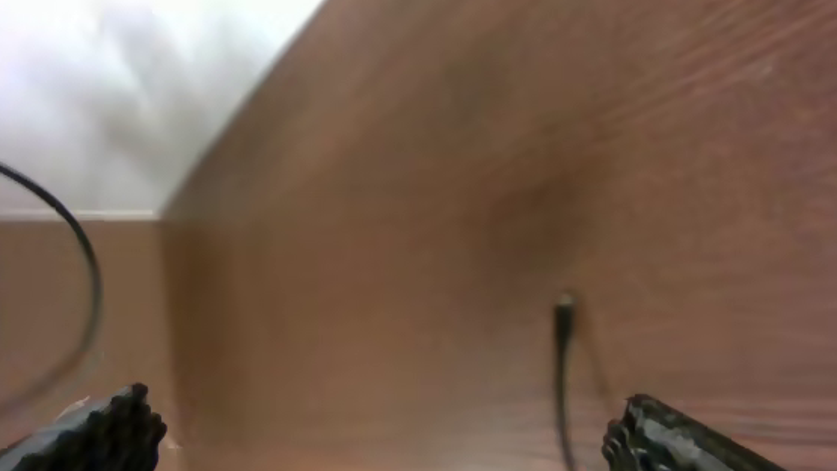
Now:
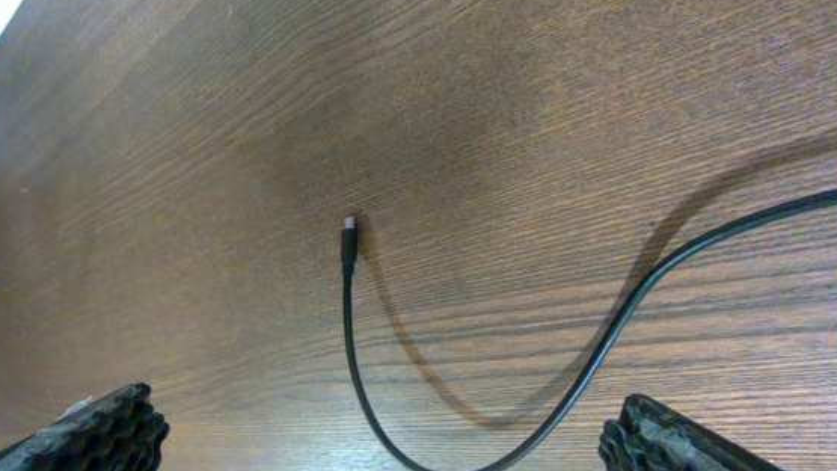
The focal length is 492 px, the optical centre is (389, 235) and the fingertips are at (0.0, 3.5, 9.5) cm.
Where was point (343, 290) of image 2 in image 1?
[553, 362]
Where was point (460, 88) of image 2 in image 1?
[703, 177]
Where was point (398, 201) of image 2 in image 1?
[624, 282]
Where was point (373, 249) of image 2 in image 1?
[590, 330]
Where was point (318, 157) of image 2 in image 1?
[534, 235]
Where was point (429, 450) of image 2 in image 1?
out of view
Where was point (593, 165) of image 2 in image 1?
out of view
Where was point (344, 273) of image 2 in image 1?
[555, 348]
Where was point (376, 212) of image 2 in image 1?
[595, 290]
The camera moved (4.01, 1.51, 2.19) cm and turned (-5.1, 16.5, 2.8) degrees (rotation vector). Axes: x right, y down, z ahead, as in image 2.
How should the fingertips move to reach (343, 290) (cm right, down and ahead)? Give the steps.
Same point in image 1: (553, 362)
Lens distortion: small
Corrected for the turn = (553, 362) rotated by (5.1, -16.5, -2.8) degrees = (409, 306)
Parallax in x = 409 - 343 = 66 px
Pixels from centre = 409 - 389 = 20 px
Depth = (focal length * move right - pixels from centre * move ahead) / parallax = (492 * 4.01 - 20 * 2.19) / 66 = (1972.92 - 43.8) / 66 = 1929.12 / 66 = 29.2 cm
Right of the camera = (x - centre x) * depth / focal length = (343 - 389) * 29.2 / 492 = -2.7 cm
Down from the camera = (y - centre y) * depth / focal length = (290 - 235) * 29.2 / 492 = 3.3 cm
Offset = (right, down, depth) - fingertips = (-2.7, 3.3, 29.2) - (0.0, 3.5, 9.5) = (-2.7, -0.2, 19.7) cm
Would closing now pinch that exact spot? no
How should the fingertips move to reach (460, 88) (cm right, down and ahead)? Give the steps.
Same point in image 1: (703, 177)
Lens distortion: small
Corrected for the turn = (703, 177) rotated by (5.1, -16.5, -2.8) degrees = (530, 131)
Parallax in x = 530 - 460 = 70 px
Pixels from centre = 530 - 389 = 141 px
Depth = (focal length * move right - pixels from centre * move ahead) / parallax = (492 * 4.01 - 141 * 2.19) / 70 = (1972.92 - 308.79) / 70 = 1664.13 / 70 = 23.8 cm
Right of the camera = (x - centre x) * depth / focal length = (460 - 389) * 23.8 / 492 = 3.4 cm
Down from the camera = (y - centre y) * depth / focal length = (88 - 235) * 23.8 / 492 = -7.1 cm
Offset = (right, down, depth) - fingertips = (3.4, -7.1, 23.8) - (0.0, 3.5, 9.5) = (3.4, -10.6, 14.3) cm
Would closing now pinch that exact spot? no
